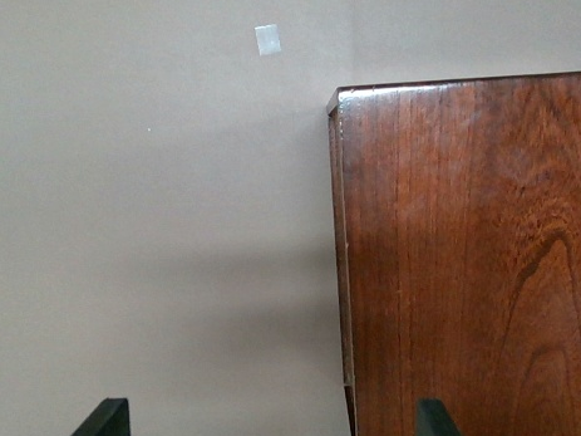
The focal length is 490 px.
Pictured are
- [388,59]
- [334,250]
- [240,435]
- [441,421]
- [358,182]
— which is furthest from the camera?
[240,435]

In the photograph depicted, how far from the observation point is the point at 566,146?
0.341 meters

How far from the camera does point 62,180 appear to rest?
22.17 inches

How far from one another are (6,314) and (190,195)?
0.270 m

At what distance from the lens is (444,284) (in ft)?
1.179

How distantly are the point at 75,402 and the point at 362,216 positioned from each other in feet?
1.546

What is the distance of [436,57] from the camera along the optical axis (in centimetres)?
53.2

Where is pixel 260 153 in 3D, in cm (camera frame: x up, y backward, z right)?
(7.2, -55.4, -3.4)

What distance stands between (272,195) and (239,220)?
49 mm

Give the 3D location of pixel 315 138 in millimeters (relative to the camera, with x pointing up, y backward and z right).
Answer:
(89, -549, 29)

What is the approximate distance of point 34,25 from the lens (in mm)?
536

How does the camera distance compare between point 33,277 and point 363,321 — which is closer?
point 363,321

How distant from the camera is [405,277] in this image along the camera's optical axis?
14.14 inches

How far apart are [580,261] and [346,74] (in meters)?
0.306

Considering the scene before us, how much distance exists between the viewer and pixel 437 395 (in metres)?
0.374

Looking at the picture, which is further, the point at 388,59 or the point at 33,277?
the point at 33,277

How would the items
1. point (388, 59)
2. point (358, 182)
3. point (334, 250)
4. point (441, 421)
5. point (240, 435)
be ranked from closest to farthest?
point (441, 421) < point (358, 182) < point (388, 59) < point (334, 250) < point (240, 435)

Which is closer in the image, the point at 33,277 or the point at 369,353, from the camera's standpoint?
the point at 369,353

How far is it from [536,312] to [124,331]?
45.5 cm

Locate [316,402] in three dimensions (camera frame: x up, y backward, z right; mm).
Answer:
(-230, -601, 33)

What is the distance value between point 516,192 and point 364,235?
114mm

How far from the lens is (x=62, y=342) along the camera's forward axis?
596 mm

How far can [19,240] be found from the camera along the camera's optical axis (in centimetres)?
57.6
